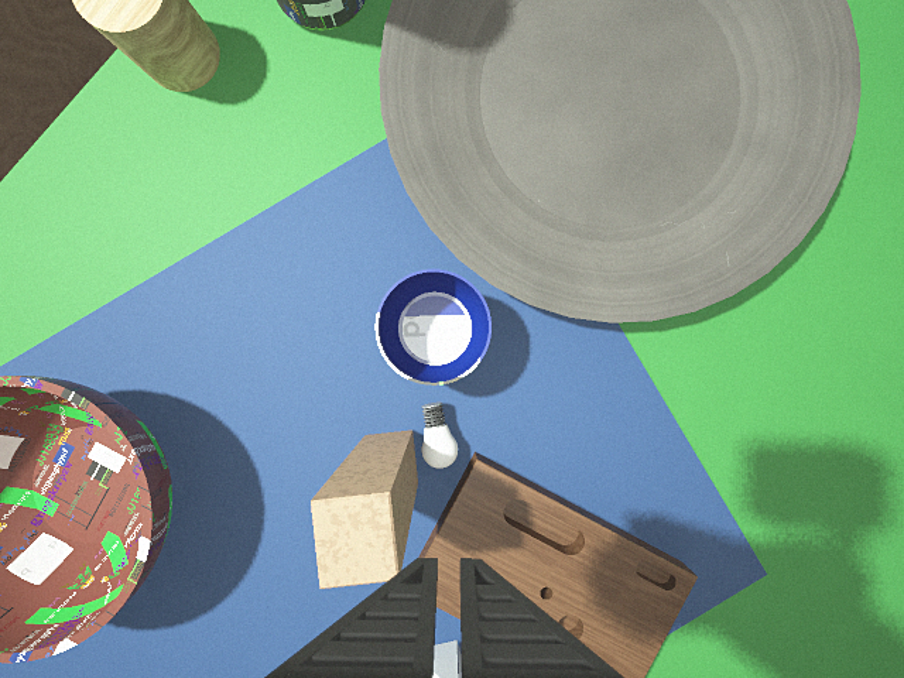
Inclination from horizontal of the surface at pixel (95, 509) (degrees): 0
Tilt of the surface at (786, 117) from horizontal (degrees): 18
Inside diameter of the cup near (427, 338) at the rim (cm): 5.2
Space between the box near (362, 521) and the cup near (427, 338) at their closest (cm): 3.0
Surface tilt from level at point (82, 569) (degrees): 46
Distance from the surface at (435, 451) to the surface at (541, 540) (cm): 7.4
